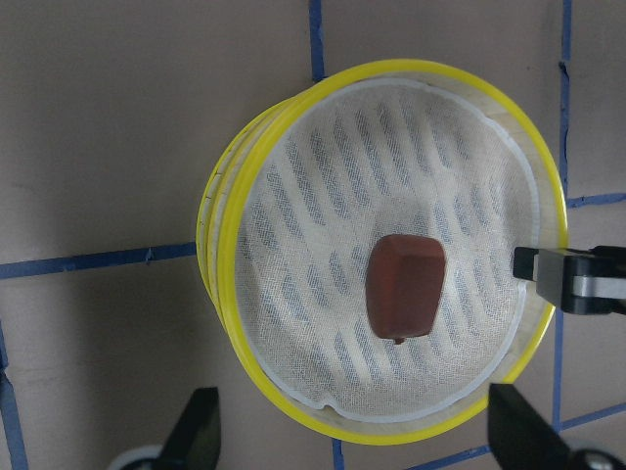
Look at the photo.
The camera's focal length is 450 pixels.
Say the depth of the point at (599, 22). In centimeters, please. It's about 42.9 centimeters away.
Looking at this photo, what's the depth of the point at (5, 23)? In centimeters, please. About 28.9 centimeters from the camera.
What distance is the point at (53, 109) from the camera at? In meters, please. It's about 0.304 meters away.
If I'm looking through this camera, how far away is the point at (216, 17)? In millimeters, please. Looks like 327 millimeters.
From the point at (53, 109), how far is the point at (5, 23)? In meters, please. I get 0.058 meters.
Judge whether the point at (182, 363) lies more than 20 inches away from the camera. No
